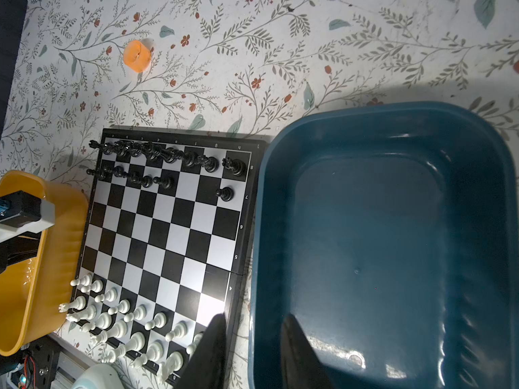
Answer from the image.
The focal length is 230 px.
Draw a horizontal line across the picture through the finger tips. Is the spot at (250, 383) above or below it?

Below

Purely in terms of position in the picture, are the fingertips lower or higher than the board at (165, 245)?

Lower

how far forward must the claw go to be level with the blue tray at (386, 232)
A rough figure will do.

4 in

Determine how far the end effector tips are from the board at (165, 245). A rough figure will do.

9 in

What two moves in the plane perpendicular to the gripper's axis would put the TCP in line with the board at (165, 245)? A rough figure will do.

Left 4 in, down 4 in

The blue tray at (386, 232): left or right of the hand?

Right

